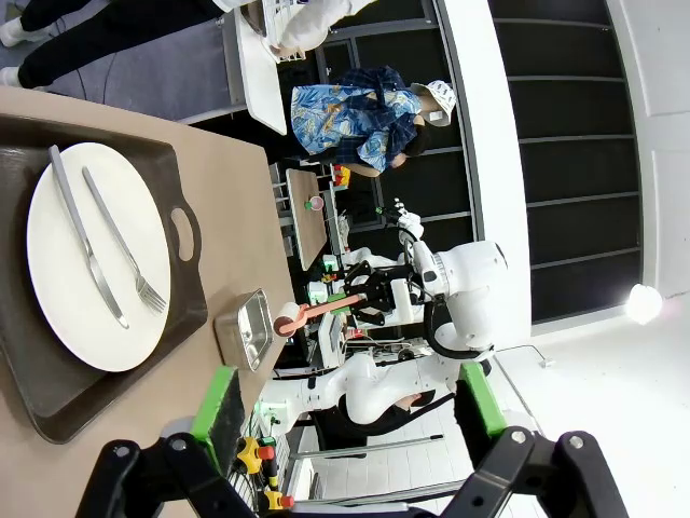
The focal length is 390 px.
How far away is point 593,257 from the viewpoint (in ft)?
15.81

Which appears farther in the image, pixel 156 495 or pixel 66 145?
pixel 66 145

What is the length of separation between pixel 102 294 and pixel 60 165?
0.14 metres

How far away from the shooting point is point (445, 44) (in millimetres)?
4212

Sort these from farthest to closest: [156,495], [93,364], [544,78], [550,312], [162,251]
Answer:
[550,312]
[544,78]
[162,251]
[93,364]
[156,495]

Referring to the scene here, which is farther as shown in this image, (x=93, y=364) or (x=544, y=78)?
(x=544, y=78)

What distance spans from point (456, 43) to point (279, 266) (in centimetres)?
417.1

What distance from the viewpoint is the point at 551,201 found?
4.64m

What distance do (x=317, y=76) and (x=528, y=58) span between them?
271.6 centimetres

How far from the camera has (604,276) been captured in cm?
489.1

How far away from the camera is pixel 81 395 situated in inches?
12.57

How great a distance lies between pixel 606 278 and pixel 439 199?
2.86 meters

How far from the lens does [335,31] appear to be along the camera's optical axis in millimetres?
4289

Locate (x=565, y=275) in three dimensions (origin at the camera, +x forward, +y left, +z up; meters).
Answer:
(4.909, -3.114, -0.149)

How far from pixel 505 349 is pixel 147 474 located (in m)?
5.33

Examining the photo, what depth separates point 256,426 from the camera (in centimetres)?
112.2

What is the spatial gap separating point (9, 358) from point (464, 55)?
493.9 cm

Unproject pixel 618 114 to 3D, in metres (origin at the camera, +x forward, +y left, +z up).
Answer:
(4.257, -3.850, 2.102)

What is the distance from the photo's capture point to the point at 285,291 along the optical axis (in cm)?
121.4

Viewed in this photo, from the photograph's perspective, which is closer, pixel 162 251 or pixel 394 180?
pixel 162 251

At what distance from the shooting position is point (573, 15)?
152.26 inches

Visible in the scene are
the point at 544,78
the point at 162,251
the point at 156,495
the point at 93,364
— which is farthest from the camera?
the point at 544,78

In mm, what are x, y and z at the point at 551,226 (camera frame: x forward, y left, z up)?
(4737, -2782, 522)
